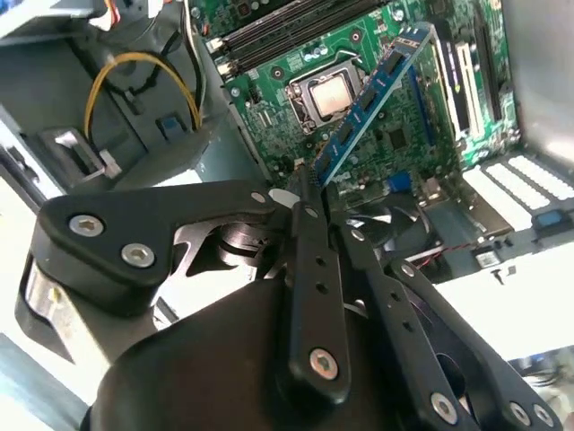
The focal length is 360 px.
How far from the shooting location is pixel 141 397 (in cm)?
5.4

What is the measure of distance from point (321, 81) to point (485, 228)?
188 millimetres

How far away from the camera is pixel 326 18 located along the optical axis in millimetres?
295

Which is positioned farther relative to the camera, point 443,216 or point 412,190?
point 412,190

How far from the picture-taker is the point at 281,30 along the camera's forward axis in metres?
0.301

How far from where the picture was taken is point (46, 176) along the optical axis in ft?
0.694

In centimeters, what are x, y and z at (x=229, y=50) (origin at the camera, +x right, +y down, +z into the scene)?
(-4.9, -13.9, 30.4)

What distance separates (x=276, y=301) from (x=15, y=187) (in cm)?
20.5

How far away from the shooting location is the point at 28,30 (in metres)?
0.219

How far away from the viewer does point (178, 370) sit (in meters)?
0.060

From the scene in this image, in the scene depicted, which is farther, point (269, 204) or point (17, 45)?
point (17, 45)

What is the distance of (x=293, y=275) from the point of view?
0.088m

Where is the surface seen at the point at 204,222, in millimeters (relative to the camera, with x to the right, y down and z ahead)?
(-22, 3, 97)

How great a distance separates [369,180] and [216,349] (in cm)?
32.6

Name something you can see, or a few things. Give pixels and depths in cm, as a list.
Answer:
- motherboard [296, 126]: 34.8 cm

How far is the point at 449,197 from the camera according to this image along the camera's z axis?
34.3cm

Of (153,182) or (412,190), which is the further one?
(412,190)

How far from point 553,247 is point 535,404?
186 millimetres
